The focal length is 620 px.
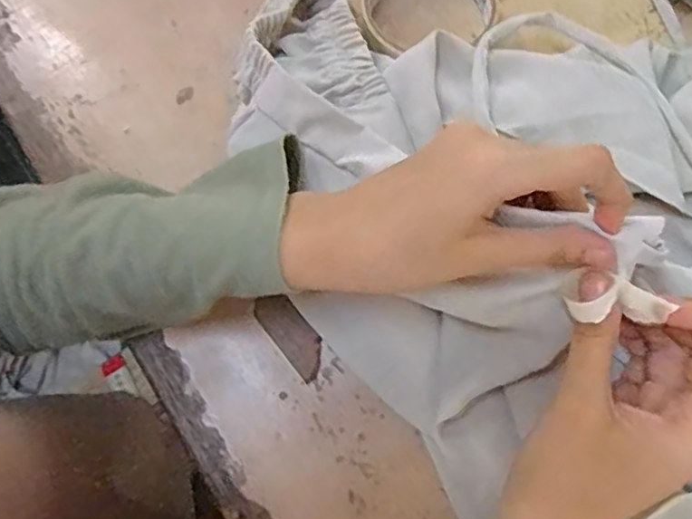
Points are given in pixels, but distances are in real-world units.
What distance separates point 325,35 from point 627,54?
178mm

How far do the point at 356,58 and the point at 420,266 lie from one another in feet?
0.474

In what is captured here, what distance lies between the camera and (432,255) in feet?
0.826

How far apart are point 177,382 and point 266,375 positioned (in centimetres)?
4.8

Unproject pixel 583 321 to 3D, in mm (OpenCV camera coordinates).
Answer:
(100, 26, 256)

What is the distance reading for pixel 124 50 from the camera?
39.7 cm

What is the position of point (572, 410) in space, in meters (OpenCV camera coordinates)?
(0.091, 0.060, 0.249)

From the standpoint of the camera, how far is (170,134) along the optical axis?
0.378 m

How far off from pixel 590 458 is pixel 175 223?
20.6cm

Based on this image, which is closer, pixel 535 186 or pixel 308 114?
pixel 535 186

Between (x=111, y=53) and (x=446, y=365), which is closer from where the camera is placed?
(x=446, y=365)

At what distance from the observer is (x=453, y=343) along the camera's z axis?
1.060ft

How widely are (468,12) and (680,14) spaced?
0.474ft

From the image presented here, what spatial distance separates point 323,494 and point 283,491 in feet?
0.066

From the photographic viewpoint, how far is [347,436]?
333 millimetres

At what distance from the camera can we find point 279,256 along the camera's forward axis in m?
0.266

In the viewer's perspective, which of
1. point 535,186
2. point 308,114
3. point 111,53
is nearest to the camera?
point 535,186

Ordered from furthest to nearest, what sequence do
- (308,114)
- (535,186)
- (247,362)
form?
(247,362)
(308,114)
(535,186)

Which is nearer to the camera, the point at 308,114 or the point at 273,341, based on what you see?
the point at 308,114

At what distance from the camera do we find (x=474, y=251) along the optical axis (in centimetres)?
25.1

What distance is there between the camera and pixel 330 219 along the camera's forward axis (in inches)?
10.44

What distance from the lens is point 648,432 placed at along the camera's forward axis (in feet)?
0.781

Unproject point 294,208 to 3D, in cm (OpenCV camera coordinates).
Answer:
(-2.2, -2.3, 27.6)
